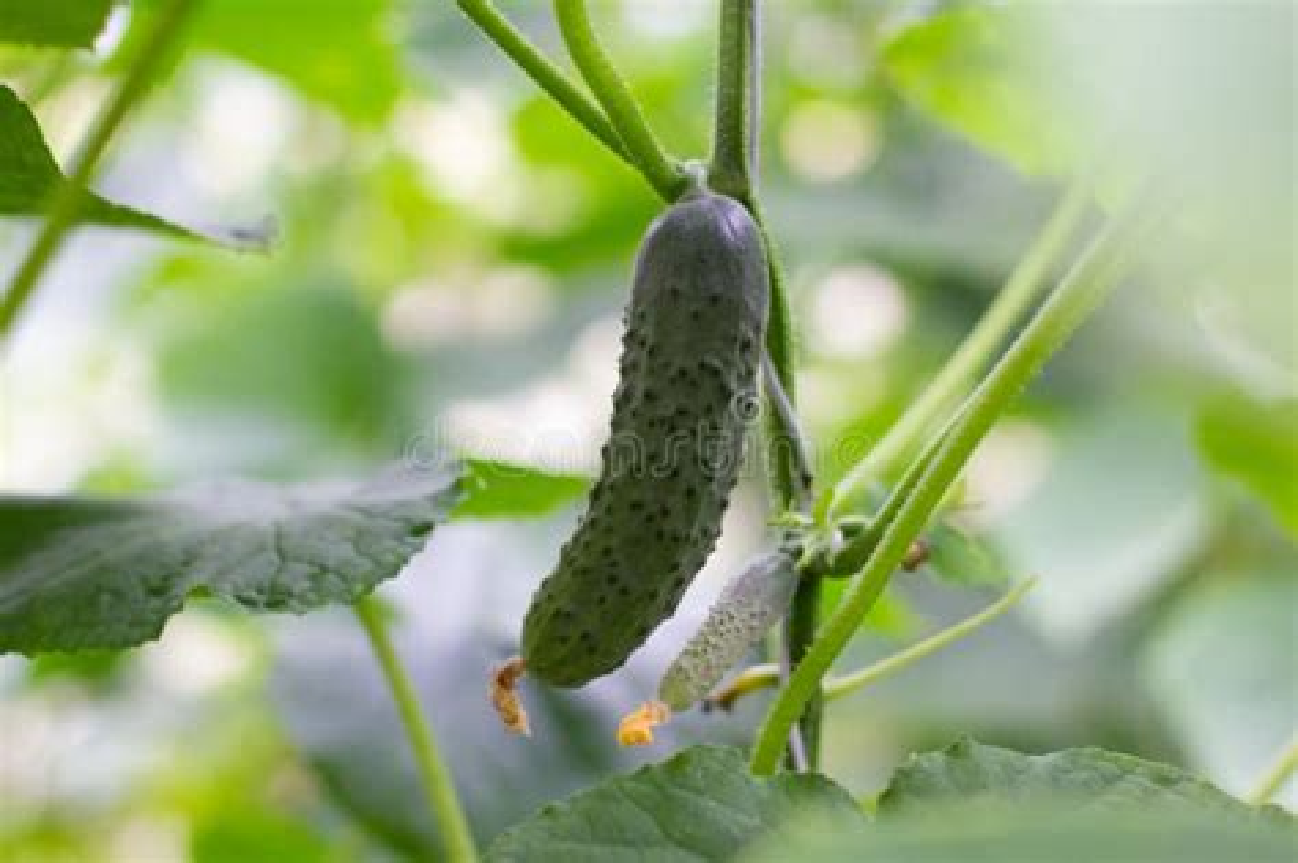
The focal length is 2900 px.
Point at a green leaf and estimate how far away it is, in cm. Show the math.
Position in the image: (1050, 782)
Opposite edges: (894, 776), (1252, 809)
Size in pixels = sqrt((1252 - 894)^2 + (809 - 776)^2) = 360 px
Real size ≈ 6.2 cm
Depth = focal length * real size / size in pixels = 2900 * 6.2 / 360 = 49.9 cm
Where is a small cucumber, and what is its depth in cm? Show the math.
Position in the image: (661, 442)
Opposite edges: (579, 683), (732, 201)
Size in pixels = sqrt((732 - 579)^2 + (683 - 201)^2) = 506 px
Real size ≈ 9.3 cm
Depth = focal length * real size / size in pixels = 2900 * 9.3 / 506 = 53.3 cm
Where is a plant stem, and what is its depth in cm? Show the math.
Position in the image: (948, 467)
Opposite edges: (751, 763), (1124, 220)
Size in pixels = sqrt((1124 - 751)^2 + (763 - 220)^2) = 659 px
Real size ≈ 11.7 cm
Depth = focal length * real size / size in pixels = 2900 * 11.7 / 659 = 51.5 cm
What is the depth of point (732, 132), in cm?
53.0
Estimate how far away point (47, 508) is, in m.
0.633
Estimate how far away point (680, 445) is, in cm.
53.5
